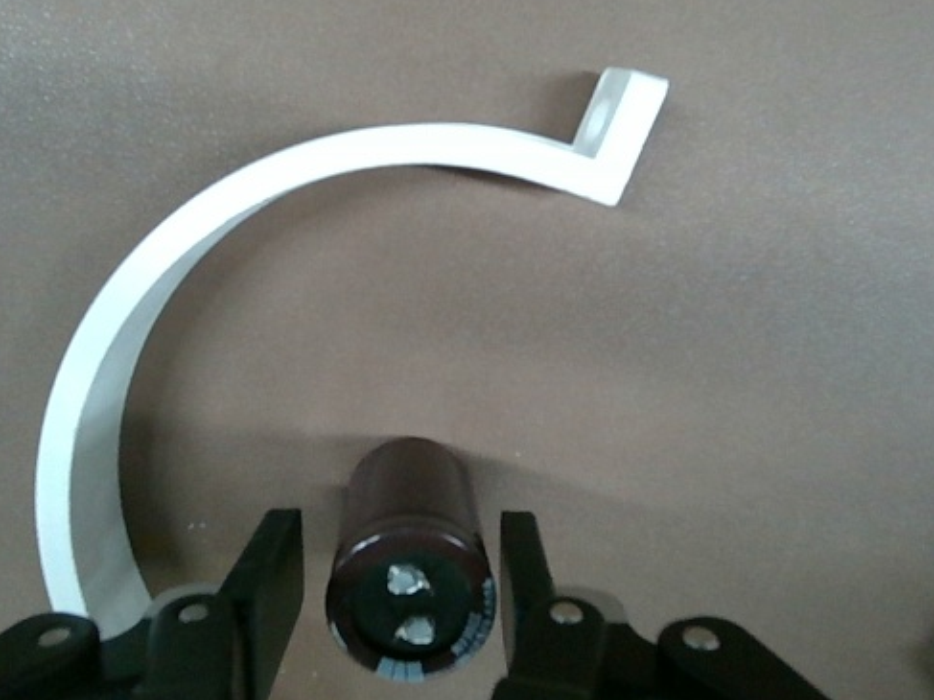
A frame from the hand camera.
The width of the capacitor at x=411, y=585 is 2.7 cm.
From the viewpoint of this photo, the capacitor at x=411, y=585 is 12.9 cm away.
